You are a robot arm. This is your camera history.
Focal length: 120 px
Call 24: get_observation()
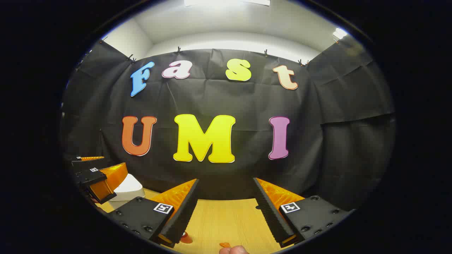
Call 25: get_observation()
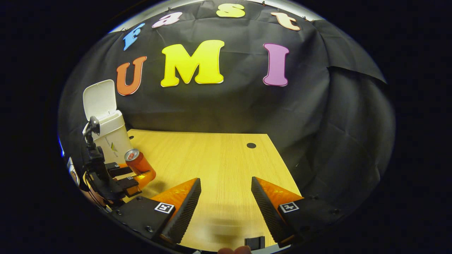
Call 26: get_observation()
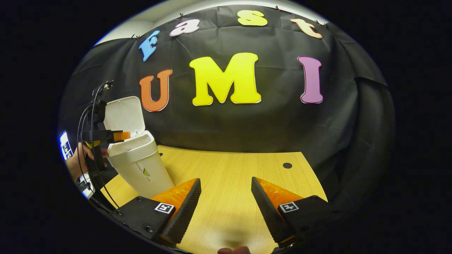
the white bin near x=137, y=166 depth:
26.7 cm
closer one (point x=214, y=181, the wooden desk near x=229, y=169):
point x=214, y=181
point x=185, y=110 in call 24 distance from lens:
64.6 cm
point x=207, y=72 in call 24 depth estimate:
73.4 cm
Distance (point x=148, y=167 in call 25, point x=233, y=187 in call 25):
30.9 cm
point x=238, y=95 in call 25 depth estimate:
58.4 cm
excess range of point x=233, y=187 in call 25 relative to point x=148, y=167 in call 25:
11.6 cm
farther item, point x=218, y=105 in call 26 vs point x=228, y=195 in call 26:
point x=218, y=105 in call 26
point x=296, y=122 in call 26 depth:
53.5 cm
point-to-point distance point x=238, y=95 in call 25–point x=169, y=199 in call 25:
59.6 cm
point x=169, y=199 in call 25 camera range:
8.3 cm
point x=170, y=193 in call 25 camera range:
9.4 cm
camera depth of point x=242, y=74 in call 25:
52.0 cm
